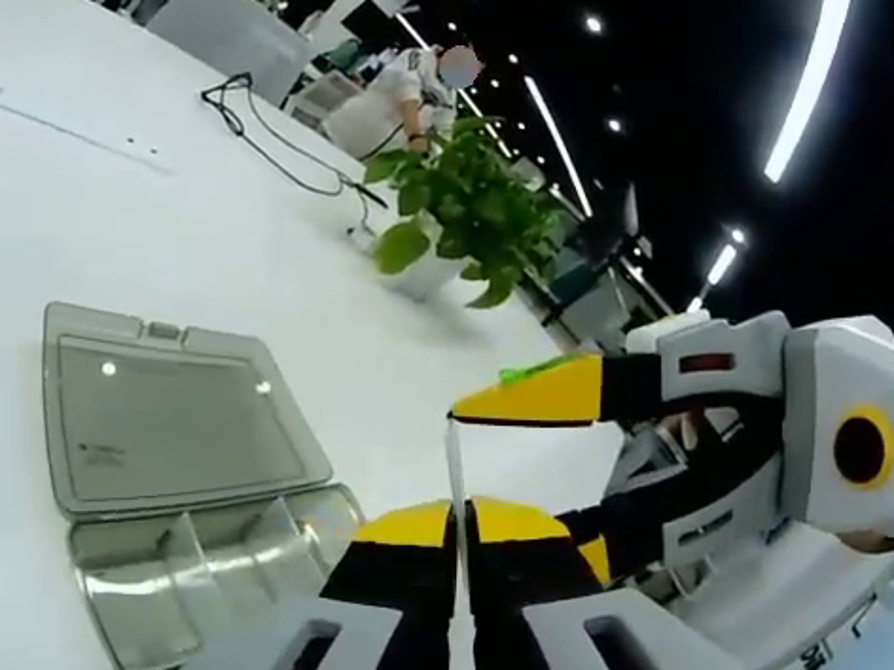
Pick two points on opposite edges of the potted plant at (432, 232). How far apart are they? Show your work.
True size ≈ 27.0 cm
Edge pixels: (373, 257), (531, 191)
Size in pixels = √((531 - 373)² + (257 - 191)²) = 171 px
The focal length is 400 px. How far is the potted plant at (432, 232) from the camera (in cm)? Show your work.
Distance = focal length × true size / size in pixels = 400 × 27.0 / 171 = 63.2 cm
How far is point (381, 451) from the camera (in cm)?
34.0
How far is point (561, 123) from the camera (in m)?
4.883
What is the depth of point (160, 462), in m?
0.144
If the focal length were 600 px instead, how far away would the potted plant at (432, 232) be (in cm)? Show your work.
Distance = focal length × true size / size in pixels = 600 × 27.0 / 171 = 94.7 cm
